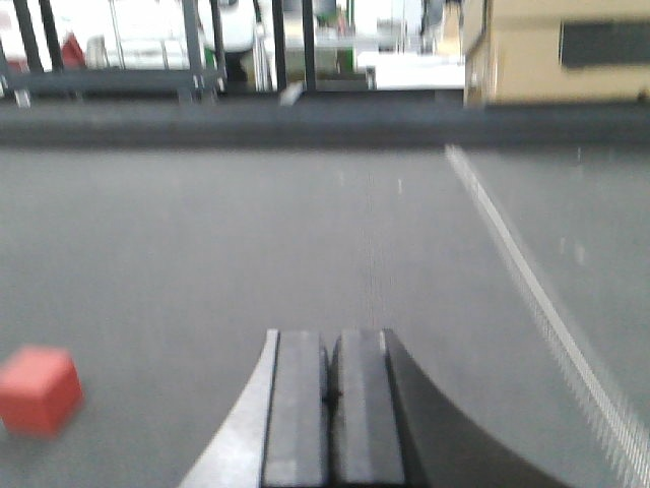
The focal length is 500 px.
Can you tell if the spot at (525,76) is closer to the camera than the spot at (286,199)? No
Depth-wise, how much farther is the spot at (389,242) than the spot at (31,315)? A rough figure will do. 0.12 meters
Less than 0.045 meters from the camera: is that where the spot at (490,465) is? No
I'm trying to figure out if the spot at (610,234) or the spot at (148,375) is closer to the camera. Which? The spot at (148,375)
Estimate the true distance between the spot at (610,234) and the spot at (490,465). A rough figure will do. 0.59 meters
